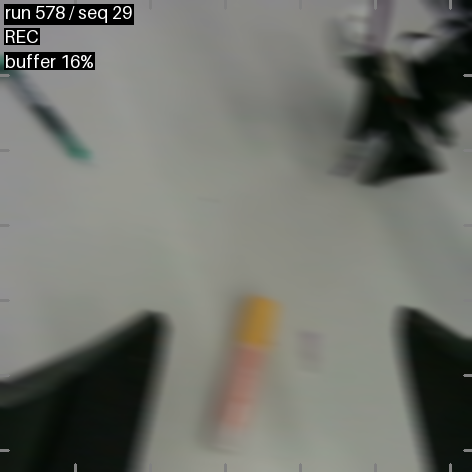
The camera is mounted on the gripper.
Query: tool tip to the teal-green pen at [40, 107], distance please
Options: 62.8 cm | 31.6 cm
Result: 31.6 cm
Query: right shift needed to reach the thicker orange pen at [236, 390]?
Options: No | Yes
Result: No
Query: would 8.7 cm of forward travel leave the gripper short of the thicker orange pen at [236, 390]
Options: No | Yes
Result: No
